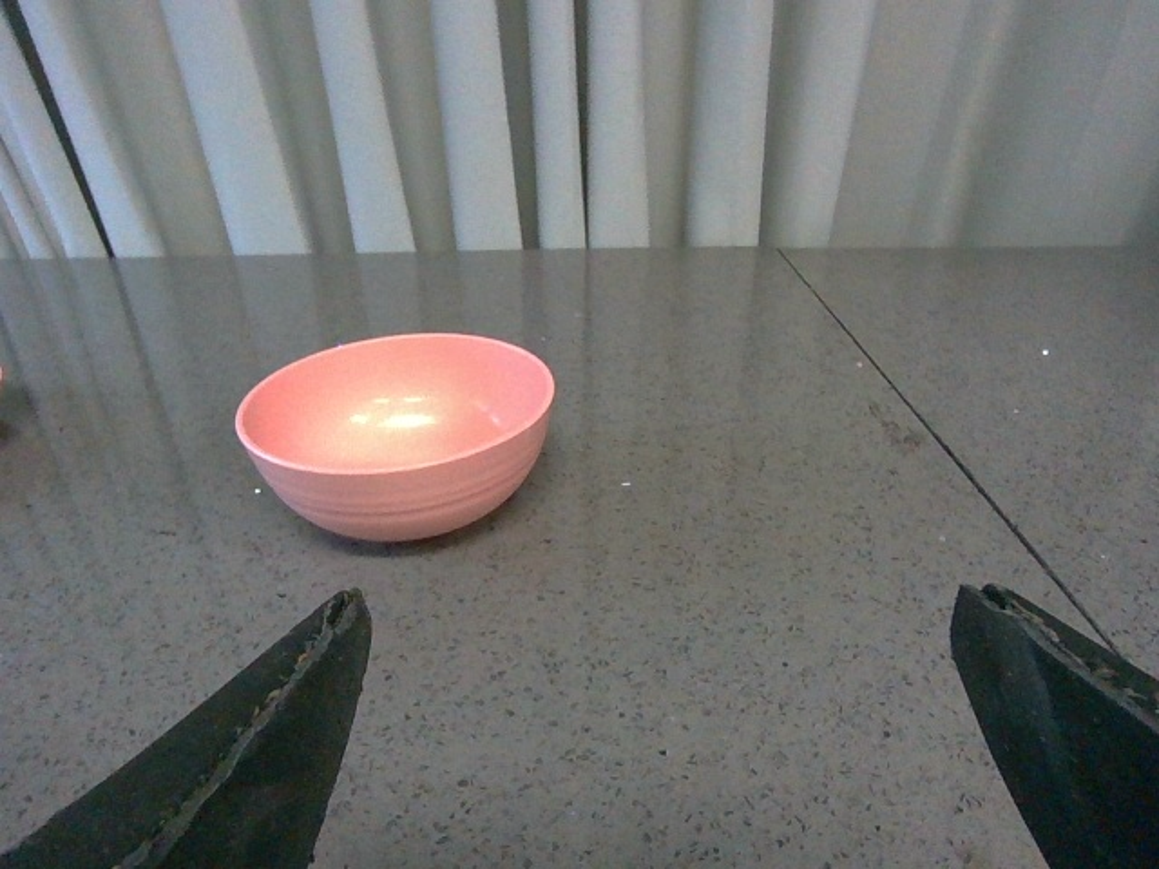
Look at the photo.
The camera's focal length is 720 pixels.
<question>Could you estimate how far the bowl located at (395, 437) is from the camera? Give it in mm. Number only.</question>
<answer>377</answer>
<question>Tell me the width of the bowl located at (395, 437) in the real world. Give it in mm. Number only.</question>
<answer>118</answer>
